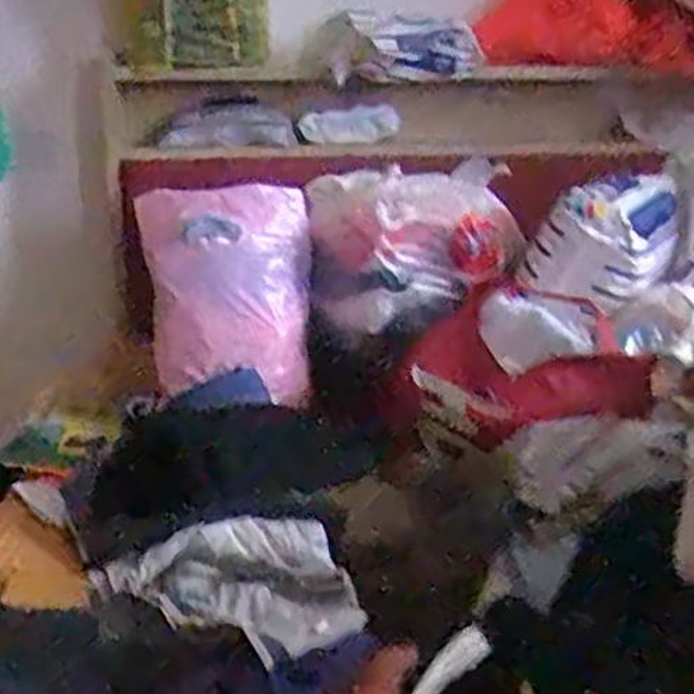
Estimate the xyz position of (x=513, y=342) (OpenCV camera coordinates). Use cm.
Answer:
(19.5, -0.6, 102.1)

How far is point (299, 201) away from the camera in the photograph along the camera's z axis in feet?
3.696

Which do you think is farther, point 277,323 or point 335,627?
point 277,323

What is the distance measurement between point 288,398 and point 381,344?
133 mm

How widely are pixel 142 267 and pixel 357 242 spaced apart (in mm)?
289

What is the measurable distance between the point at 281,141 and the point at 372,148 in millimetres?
202

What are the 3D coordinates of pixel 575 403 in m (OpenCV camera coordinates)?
(0.241, 0.060, 0.923)

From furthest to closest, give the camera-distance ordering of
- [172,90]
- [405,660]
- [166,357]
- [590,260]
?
[172,90]
[166,357]
[590,260]
[405,660]

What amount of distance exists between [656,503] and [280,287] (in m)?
0.538

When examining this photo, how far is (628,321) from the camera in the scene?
986 millimetres

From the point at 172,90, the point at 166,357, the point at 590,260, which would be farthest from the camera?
the point at 172,90

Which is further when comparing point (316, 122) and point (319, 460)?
point (316, 122)

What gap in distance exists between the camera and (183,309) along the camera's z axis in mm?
1111

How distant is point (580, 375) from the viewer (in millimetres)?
963

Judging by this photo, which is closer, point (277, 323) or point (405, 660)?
point (405, 660)

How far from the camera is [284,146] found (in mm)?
1636

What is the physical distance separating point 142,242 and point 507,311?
1.579 ft

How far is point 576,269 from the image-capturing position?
3.388 ft

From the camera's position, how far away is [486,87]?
157.6 centimetres

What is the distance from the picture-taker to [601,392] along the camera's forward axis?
0.928 meters

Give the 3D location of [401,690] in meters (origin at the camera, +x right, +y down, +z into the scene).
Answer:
(0.035, 0.225, 0.576)

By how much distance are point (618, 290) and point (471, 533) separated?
13.32 inches

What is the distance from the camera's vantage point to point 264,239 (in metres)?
1.101
